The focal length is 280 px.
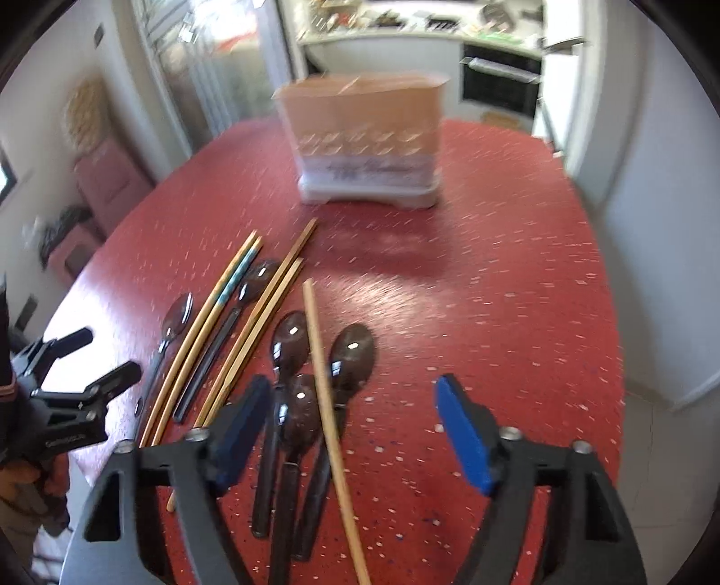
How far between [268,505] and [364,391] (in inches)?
3.92

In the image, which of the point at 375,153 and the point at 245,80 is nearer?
the point at 375,153

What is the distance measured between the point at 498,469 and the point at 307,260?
22.2 cm

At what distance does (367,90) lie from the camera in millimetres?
185

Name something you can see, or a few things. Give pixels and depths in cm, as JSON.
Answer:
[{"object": "holder", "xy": [365, 143], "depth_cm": 23.7}]

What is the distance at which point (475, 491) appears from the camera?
0.128m

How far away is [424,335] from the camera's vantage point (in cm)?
19.2

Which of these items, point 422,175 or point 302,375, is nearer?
point 302,375

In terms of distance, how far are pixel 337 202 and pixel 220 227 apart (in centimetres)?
14.5

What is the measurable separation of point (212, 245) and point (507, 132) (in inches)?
21.68

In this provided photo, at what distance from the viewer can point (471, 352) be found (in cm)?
18.0

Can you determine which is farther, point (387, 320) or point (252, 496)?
point (387, 320)

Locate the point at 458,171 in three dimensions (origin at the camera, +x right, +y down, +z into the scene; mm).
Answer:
(138, -177, 312)

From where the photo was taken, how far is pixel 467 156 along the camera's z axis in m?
0.336

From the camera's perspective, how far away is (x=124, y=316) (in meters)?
0.242

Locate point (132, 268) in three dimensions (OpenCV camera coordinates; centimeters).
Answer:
(-30.7, -5.4, 29.2)

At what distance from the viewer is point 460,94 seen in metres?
1.327

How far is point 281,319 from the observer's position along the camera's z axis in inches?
8.35
